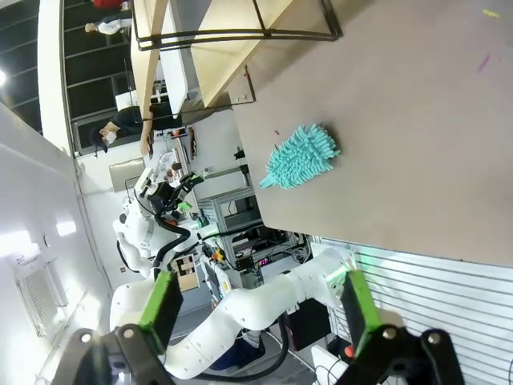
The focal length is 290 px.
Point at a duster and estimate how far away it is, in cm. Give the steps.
Pixel: (300, 156)
Edge pixels: (286, 140), (306, 181)
Size in the image = sqrt((306 - 286)**2 + (181 - 140)**2) = 46 px
Physical size ~ 10.9 cm
Depth = focal length * physical size / size in the image = 290 * 10.9 / 46 = 68.7 cm
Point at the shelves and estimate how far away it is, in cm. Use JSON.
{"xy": [217, 48], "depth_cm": 59.7}
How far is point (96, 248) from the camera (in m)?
4.167
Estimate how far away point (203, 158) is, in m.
3.936
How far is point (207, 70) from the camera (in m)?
0.693
